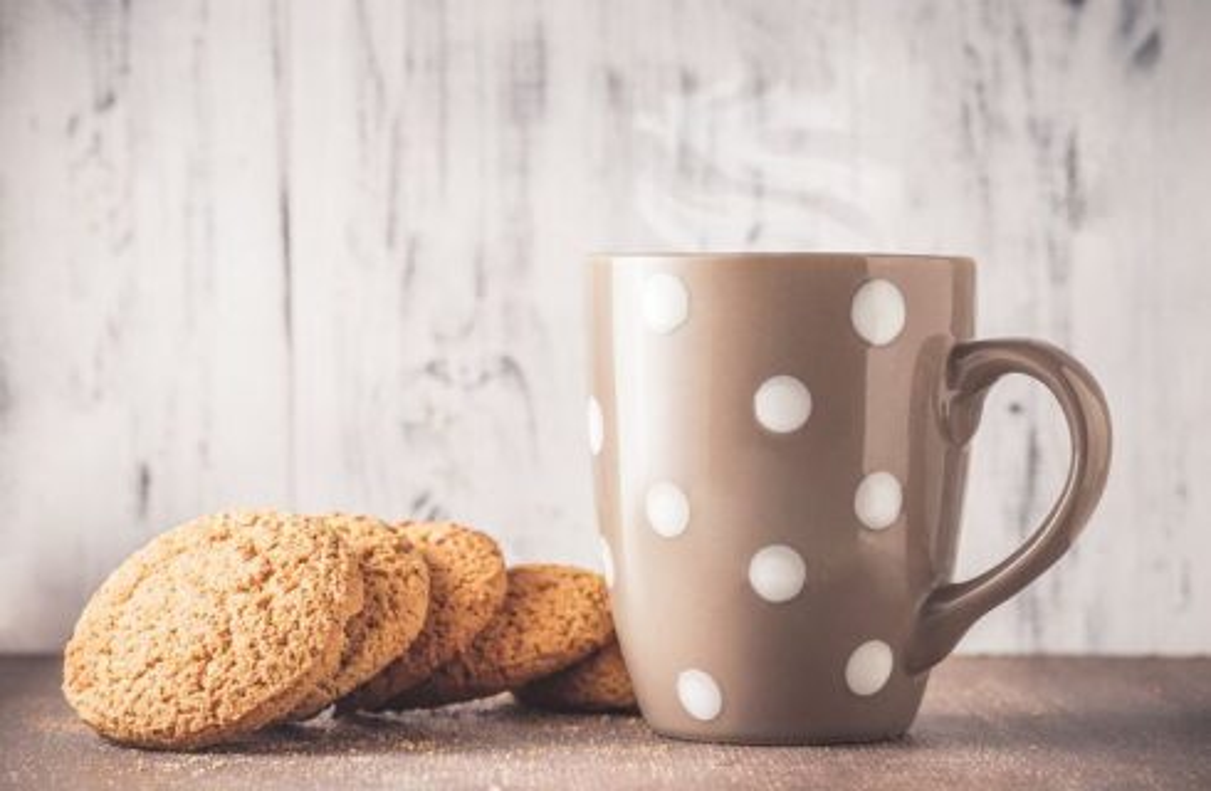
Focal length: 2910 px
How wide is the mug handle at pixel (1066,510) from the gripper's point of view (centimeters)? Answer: 3.6 centimeters
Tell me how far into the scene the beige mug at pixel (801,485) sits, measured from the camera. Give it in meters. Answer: 0.627 meters
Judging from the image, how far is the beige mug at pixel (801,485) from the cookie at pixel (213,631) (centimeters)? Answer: 13.1 centimeters
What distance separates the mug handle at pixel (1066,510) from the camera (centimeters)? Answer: 62.9 centimeters
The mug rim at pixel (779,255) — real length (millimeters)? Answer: 83 millimeters
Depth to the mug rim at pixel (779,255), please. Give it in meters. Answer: 0.623 meters
